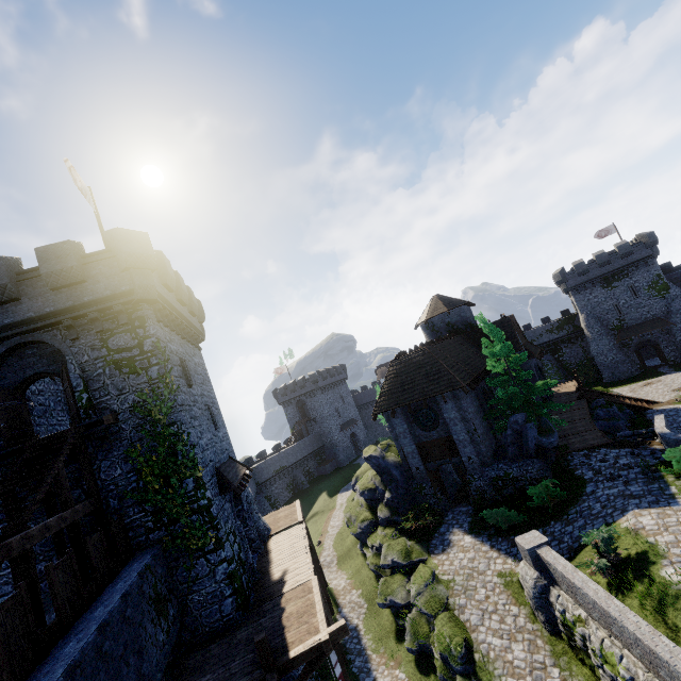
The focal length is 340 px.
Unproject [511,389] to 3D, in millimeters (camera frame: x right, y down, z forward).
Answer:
(10580, 3065, 21094)

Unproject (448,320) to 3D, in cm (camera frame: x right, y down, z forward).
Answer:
(1081, -197, 3409)

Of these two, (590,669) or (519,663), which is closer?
(590,669)

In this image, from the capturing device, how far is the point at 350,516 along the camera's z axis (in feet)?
88.4

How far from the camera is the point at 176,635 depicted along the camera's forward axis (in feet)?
39.8

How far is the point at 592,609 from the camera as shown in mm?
10719

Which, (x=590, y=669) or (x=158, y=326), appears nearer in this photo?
(x=590, y=669)

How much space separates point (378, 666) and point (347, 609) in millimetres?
4995

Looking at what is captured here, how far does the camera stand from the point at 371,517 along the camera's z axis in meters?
24.6

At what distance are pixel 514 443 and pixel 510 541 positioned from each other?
5.54 metres

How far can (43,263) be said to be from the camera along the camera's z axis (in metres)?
14.0

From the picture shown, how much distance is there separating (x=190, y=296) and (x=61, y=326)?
8428 millimetres

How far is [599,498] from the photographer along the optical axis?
15609mm

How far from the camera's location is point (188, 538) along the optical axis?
1367 centimetres

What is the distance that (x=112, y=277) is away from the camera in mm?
14789

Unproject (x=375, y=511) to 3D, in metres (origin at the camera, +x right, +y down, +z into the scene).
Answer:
(2.55, 12.60, 25.12)

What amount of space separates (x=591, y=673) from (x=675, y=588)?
4.15 metres

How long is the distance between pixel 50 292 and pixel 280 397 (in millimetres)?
53795

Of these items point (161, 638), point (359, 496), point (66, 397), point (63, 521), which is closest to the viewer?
point (63, 521)

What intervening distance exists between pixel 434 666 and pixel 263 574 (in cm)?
862

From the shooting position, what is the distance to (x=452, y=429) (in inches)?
878

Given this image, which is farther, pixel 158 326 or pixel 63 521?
pixel 158 326

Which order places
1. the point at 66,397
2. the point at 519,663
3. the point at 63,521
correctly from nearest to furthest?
1. the point at 63,521
2. the point at 519,663
3. the point at 66,397
